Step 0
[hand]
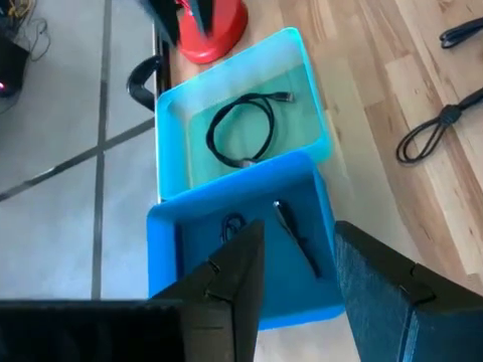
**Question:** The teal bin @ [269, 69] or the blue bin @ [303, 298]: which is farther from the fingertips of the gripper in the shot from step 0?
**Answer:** teal bin

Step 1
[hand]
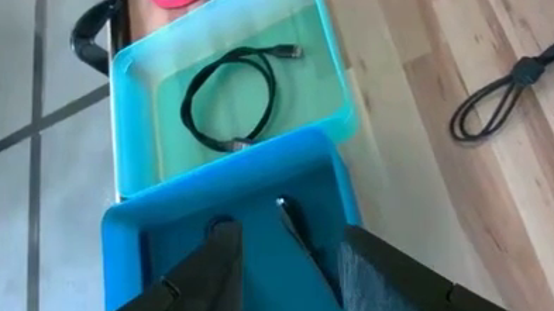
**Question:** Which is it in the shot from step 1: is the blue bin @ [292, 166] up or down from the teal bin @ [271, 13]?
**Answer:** down

